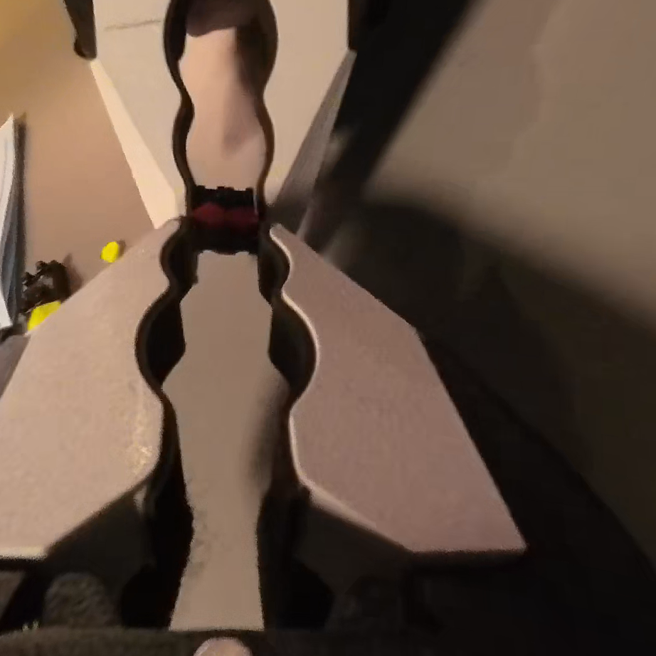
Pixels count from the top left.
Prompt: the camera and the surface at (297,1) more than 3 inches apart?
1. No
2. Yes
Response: 2. Yes

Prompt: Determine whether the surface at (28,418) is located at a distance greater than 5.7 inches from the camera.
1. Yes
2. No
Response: 2. No

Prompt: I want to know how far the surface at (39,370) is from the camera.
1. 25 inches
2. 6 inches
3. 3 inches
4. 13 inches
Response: 3. 3 inches

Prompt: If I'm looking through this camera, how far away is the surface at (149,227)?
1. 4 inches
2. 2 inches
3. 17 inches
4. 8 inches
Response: 4. 8 inches

